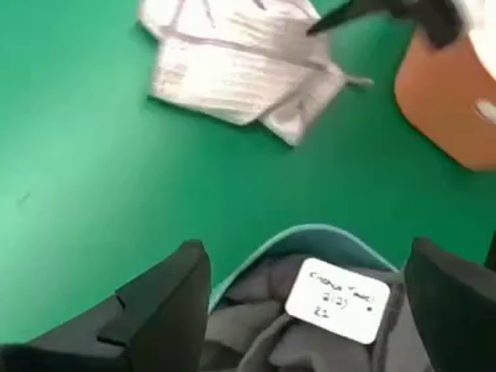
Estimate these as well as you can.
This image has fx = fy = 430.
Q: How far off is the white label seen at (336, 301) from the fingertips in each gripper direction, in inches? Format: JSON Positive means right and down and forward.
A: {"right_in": 1.1, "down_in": 3.5, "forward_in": 4.3}
